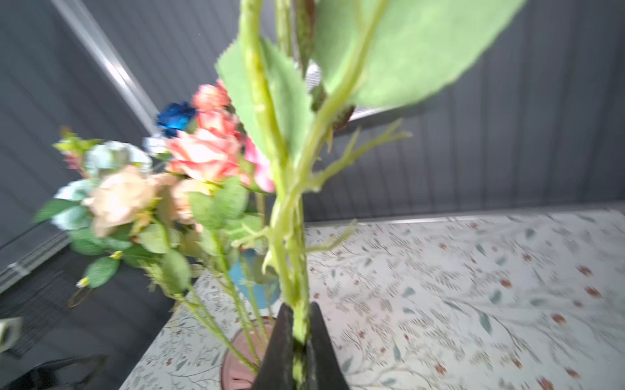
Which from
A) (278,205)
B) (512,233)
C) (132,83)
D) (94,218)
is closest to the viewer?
(278,205)

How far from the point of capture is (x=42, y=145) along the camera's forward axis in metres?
0.57

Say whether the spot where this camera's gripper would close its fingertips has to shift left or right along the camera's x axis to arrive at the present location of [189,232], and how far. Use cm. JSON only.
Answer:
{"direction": "left", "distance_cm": 15.5}

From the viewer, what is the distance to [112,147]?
0.33m

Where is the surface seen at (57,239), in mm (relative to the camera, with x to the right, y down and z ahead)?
(-622, 118, 558)

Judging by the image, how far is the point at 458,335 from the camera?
38.8 cm

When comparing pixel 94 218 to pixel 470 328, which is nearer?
pixel 94 218

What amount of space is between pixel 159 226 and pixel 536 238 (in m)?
0.70

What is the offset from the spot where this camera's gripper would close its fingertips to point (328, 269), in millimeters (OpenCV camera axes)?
(79, 160, 517)

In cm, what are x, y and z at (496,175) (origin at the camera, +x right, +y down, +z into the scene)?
(46.3, -3.3, 51.6)

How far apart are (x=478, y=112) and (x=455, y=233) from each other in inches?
10.41

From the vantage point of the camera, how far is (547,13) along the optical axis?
1.148 ft

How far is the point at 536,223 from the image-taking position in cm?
47.8

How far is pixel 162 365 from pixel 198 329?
110 millimetres

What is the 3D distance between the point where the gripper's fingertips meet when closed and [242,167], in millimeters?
139

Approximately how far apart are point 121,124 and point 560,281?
115.9 cm

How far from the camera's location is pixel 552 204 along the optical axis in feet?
1.67

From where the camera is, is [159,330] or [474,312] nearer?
[474,312]

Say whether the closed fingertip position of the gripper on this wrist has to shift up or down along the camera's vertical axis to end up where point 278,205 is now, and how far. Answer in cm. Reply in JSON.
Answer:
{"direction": "up", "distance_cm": 4.6}

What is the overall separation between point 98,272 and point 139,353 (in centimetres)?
62.0

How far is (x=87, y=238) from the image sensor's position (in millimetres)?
288

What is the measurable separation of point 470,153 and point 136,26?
935 millimetres

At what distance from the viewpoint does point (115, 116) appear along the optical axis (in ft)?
2.33

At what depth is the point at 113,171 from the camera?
31.8 cm

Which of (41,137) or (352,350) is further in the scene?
(41,137)

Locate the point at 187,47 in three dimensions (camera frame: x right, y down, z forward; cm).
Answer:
(-31.1, -36.6, 60.1)

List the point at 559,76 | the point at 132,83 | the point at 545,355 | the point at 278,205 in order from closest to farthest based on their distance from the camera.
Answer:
the point at 278,205, the point at 545,355, the point at 559,76, the point at 132,83
